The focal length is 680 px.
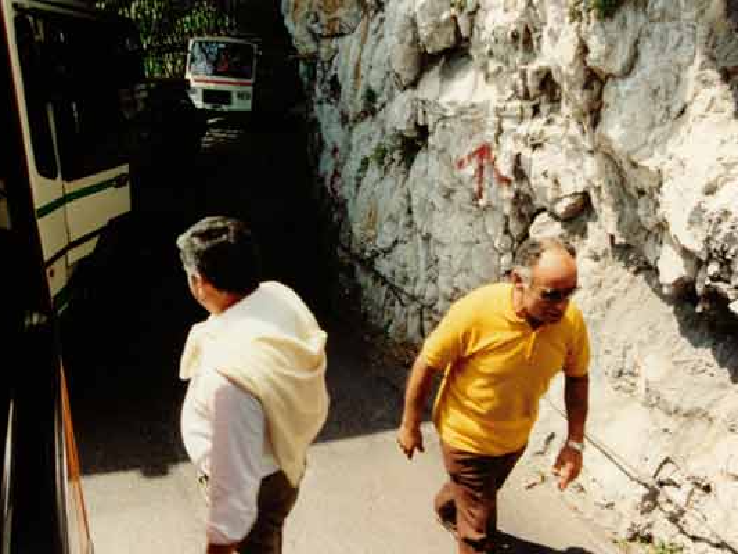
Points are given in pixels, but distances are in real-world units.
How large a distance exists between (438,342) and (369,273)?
4.76 m

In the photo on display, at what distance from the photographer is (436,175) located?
6.30 m

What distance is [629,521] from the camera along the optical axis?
13.5 feet

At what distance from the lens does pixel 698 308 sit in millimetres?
3721

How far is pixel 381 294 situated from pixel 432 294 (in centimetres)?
114

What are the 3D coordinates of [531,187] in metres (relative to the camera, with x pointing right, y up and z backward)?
(1.19, 0.66, -5.02)

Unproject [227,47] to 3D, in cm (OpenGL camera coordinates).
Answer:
(-318, 517, -1521)

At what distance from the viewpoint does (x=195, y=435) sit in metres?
2.30

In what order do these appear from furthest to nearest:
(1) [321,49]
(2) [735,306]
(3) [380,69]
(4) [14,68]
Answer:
1. (1) [321,49]
2. (3) [380,69]
3. (4) [14,68]
4. (2) [735,306]

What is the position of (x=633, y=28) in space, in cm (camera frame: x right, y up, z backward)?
(153, 143, -394)

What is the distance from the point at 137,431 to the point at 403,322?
2.83 m

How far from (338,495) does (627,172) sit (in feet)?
9.10

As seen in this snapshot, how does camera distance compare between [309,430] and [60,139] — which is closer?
[309,430]

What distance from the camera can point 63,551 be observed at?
2041 millimetres

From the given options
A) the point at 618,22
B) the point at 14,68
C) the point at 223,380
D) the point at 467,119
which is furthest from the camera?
the point at 467,119

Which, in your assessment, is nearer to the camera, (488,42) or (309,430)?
(309,430)

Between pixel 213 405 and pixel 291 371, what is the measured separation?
0.28 metres

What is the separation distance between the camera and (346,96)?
8.92 metres

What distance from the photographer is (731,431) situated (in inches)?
141

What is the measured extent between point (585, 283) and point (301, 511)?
7.96 ft

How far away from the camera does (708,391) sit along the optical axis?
3754 millimetres

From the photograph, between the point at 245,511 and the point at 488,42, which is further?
the point at 488,42

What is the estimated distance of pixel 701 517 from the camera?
3.71 m
